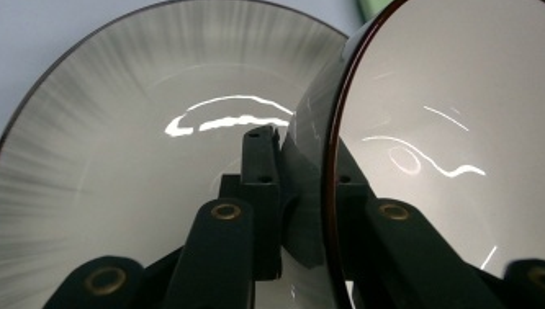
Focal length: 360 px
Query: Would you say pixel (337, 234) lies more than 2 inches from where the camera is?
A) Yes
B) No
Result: A)
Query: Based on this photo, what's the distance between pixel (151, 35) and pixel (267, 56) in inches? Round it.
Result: 2 inches
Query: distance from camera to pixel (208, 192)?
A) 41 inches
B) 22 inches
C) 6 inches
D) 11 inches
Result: C)
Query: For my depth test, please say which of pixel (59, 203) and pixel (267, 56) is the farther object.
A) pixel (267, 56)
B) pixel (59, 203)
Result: A)
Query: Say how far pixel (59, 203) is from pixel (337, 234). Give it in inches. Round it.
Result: 4 inches
